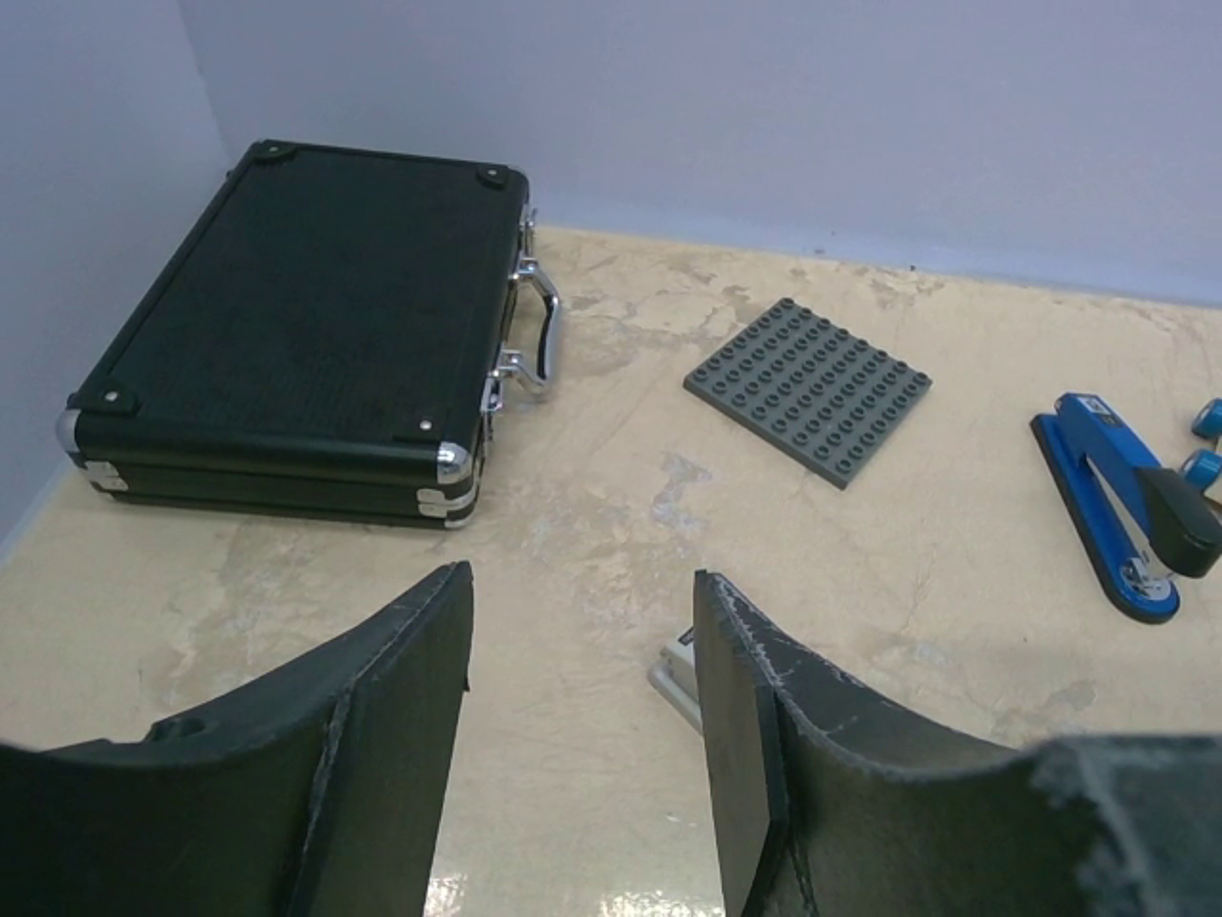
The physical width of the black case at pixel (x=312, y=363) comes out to 24.2 cm.
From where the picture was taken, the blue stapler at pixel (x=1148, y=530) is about 40.6 cm away.
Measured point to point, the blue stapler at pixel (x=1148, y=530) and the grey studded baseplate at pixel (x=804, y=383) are 21.6 cm apart.
